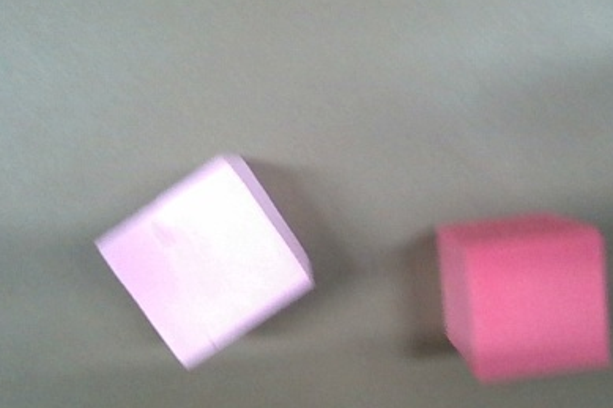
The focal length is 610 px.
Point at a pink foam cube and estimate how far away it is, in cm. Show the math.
Position in the image: (210, 260)
Opposite edges: (164, 194), (253, 326)
Size in pixels = √((253 − 164)² + (326 − 194)²) = 159 px
Physical size ≈ 6.2 cm
Distance from the camera = focal length × physical size / size in pixels = 610 × 6.2 / 159 = 23.8 cm
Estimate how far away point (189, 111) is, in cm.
28.9
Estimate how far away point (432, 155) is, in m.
0.302
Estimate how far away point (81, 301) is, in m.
0.297
